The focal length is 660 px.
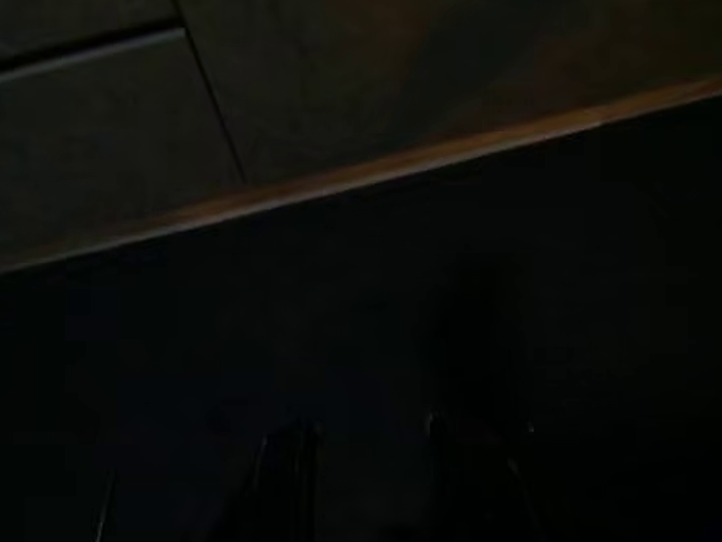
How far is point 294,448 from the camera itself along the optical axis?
9.1 centimetres

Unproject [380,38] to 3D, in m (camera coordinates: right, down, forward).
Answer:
(0.012, -0.149, 0.433)

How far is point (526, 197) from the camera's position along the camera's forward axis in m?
0.708

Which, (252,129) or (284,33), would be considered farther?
(252,129)

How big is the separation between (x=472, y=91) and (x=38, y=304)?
19.54 inches

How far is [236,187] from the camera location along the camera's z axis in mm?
590

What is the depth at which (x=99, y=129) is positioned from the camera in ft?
1.456

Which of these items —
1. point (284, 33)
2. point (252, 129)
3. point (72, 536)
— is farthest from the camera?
point (72, 536)

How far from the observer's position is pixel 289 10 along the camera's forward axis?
38.3 cm

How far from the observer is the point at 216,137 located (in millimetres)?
495

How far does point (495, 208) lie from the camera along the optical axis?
0.706 metres

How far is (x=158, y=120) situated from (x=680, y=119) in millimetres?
551

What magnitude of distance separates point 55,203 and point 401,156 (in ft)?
1.078

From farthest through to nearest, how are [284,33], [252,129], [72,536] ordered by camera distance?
[72,536] → [252,129] → [284,33]

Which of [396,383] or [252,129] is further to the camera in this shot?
[396,383]

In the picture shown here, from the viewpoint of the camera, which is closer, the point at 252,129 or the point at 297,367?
the point at 252,129

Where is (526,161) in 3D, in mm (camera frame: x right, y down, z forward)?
(175, -115, 715)

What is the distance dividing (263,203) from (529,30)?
0.334m

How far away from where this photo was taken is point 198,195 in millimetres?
585

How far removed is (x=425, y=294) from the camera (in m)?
0.691

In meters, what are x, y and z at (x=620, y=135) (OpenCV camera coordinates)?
(0.275, -0.143, 0.720)

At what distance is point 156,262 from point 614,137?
1.655ft

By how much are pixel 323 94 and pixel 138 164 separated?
153 mm
